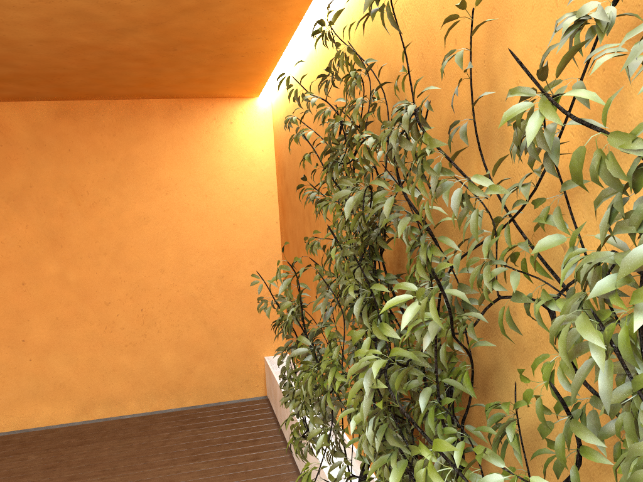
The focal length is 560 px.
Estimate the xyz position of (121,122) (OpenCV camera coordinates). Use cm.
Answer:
(-188, -111, 524)

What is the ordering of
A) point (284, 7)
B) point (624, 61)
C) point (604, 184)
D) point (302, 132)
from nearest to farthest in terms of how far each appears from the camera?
point (624, 61) < point (604, 184) < point (302, 132) < point (284, 7)

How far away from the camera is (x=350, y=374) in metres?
1.32

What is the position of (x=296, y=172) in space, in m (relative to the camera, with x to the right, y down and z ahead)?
(-0.21, -0.56, 4.56)

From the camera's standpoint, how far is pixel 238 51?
3926mm

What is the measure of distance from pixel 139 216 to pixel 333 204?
353cm

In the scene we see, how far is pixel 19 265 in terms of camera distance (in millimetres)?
5087

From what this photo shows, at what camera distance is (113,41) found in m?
3.53

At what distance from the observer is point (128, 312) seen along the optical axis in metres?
5.32

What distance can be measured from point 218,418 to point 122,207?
2166mm

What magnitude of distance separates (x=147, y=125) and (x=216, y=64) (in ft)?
4.53

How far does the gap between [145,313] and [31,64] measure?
244 cm

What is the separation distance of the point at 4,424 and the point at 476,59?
5320mm

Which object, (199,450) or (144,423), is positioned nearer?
(199,450)

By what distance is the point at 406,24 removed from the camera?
214cm

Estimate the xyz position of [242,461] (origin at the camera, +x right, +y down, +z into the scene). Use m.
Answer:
(-0.59, 1.65, 4.17)

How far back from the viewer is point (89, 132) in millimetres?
5174

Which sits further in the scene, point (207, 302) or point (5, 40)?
point (207, 302)

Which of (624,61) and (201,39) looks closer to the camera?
(624,61)

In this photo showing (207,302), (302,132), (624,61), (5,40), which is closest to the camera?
(624,61)

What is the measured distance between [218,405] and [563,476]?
177 inches

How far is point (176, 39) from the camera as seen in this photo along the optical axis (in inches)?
140

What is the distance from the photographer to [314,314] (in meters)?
4.28
